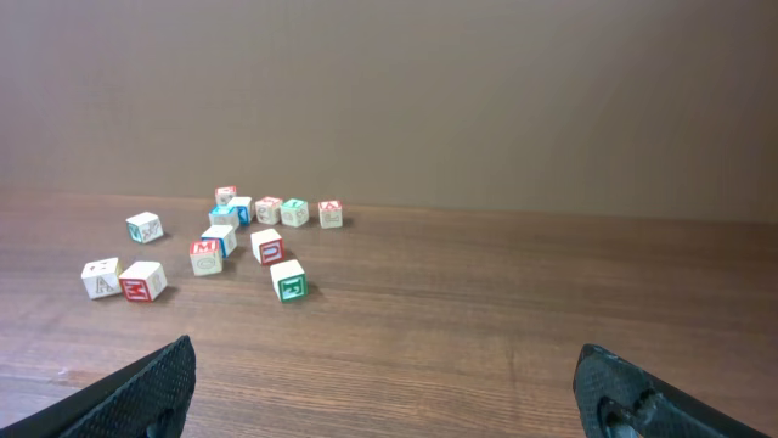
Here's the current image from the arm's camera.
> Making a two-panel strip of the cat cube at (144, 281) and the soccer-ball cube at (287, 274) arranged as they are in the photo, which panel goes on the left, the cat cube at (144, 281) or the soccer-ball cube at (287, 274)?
the cat cube
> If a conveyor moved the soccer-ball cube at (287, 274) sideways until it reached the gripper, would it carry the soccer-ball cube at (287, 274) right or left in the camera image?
right
